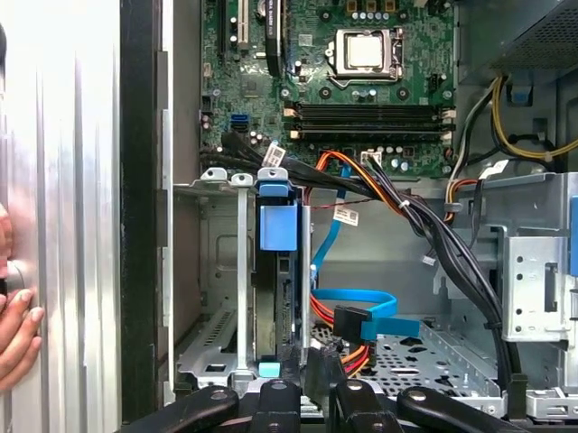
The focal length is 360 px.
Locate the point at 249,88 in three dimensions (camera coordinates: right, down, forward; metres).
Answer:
(-0.037, -0.128, 0.344)

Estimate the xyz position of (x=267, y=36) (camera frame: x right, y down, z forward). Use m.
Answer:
(-0.016, -0.144, 0.277)

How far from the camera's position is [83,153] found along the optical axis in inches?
14.40

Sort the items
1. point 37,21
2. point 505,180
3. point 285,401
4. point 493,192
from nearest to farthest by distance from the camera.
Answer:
point 285,401, point 505,180, point 493,192, point 37,21

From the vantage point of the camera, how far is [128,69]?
0.621 feet

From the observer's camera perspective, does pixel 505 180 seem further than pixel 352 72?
No

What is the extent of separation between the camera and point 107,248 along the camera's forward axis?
36.7cm

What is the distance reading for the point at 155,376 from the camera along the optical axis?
0.196m

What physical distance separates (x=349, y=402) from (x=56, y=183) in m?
0.379

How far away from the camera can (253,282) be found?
0.703 feet

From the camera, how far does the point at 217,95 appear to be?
34.3 cm

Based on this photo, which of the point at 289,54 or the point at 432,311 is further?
the point at 432,311

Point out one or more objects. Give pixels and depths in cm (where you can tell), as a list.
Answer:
- black cable connector (349, 322)
- disk (275, 299): 21.5 cm

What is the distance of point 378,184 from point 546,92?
218mm

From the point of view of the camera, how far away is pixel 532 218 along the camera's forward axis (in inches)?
9.17

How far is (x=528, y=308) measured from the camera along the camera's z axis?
0.667 feet

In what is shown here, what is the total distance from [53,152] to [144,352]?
0.912 ft

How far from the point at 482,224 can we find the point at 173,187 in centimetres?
24.2
